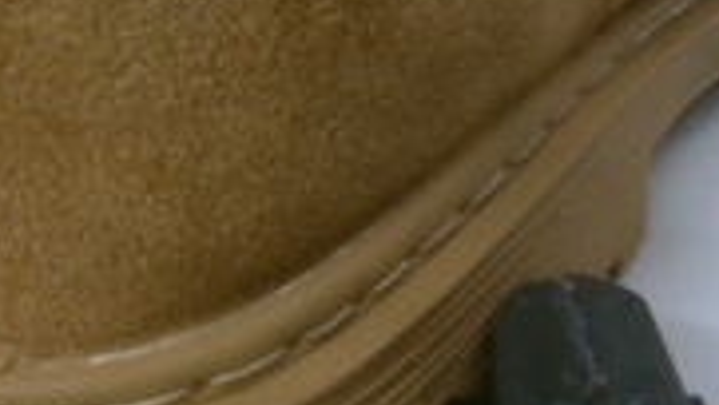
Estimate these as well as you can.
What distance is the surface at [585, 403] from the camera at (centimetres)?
Estimated at 7.6cm.

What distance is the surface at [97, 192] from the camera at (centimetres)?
Estimated at 10.1cm.

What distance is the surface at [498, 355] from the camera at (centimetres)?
Estimated at 8.7cm.

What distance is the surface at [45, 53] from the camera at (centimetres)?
Estimated at 9.1cm.

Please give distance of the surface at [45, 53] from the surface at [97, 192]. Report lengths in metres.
About 0.017m, straight-line.

